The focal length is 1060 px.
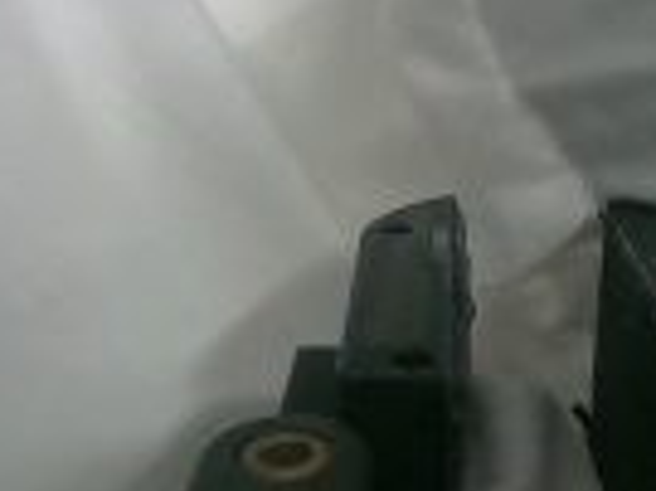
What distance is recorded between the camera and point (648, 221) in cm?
10.0

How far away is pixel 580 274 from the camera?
123mm

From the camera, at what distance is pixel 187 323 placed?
5.31 inches

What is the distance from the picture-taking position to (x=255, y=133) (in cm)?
15.8

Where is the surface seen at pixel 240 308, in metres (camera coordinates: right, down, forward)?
(-0.011, 0.008, 0.138)

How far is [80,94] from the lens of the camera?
0.503 ft

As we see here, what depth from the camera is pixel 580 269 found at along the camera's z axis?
123 mm

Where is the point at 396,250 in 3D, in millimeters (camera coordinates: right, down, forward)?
(6, 0, 95)

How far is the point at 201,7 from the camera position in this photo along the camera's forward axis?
172 mm

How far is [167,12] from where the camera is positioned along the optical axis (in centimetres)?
16.8

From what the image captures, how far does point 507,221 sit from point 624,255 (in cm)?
2.9

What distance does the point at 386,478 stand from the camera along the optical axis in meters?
0.08

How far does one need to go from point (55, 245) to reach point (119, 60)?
0.115ft

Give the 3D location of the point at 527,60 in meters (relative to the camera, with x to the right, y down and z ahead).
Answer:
(0.022, -0.020, 0.115)
